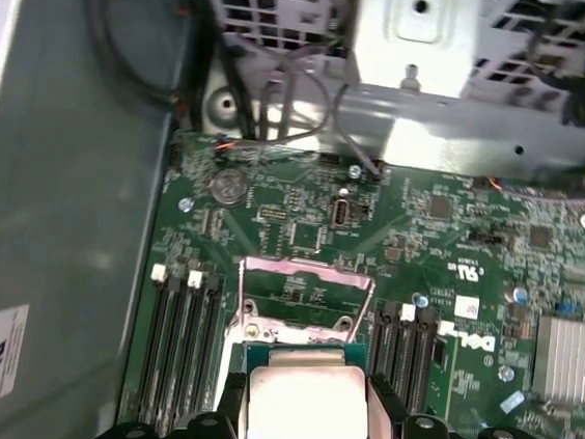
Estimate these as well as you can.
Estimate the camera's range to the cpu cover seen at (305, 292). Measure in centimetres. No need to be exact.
Looks like 24 cm.

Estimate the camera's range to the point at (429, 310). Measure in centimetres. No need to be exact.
Looks like 22 cm.

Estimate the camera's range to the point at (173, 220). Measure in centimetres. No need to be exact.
Looks like 24 cm.

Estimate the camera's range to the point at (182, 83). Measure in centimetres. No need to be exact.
Looks like 25 cm.

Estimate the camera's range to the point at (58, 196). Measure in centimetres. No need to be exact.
Looks like 14 cm.

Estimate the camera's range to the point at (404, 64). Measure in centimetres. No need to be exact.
Looks like 16 cm.

